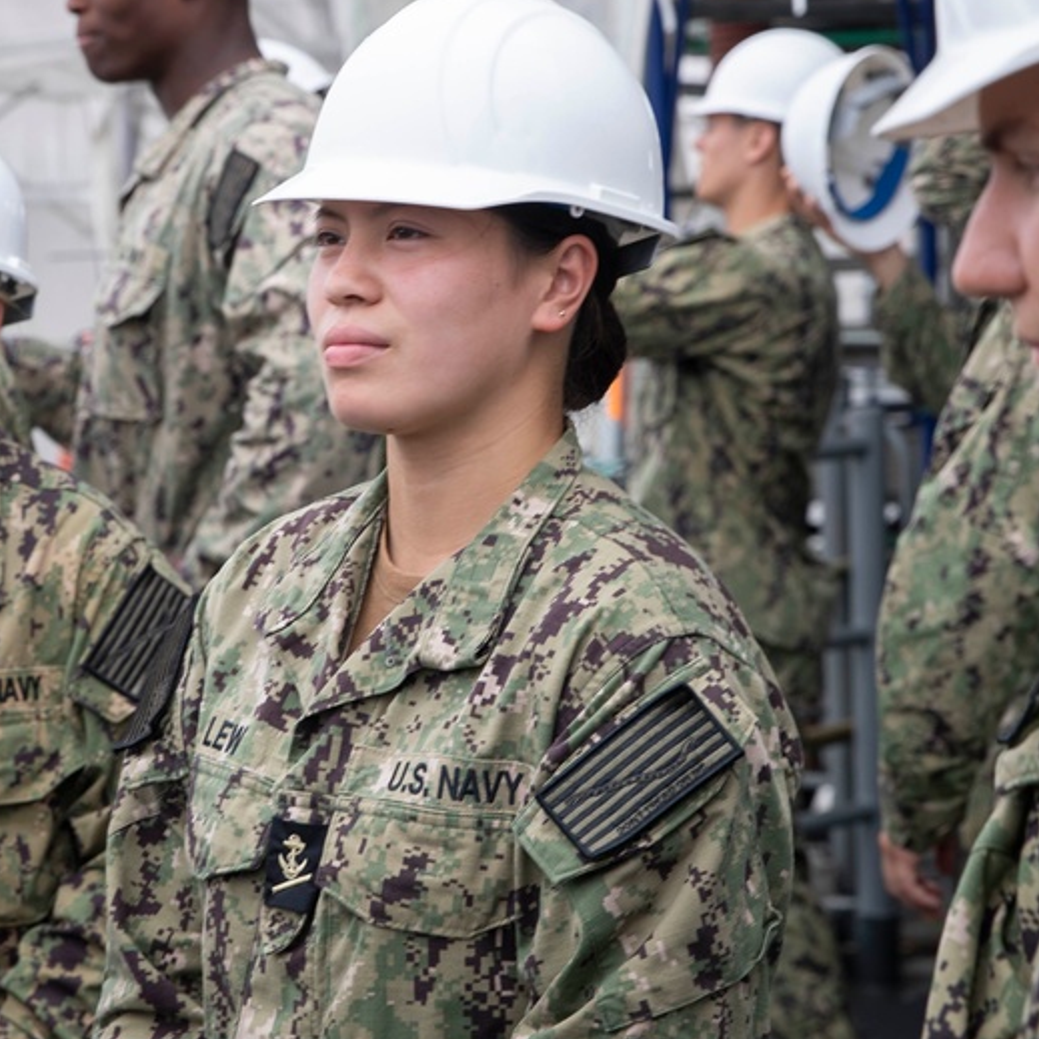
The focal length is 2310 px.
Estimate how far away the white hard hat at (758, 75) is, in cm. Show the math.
Edge pixels: (691, 111), (842, 53)
Real span: about 39.2 cm
Span in the image = sqrt((842 - 691)^2 + (111 - 53)^2) = 162 px
Depth = focal length * real span / span in the image = 2310 * 39.2 / 162 = 559.0 cm
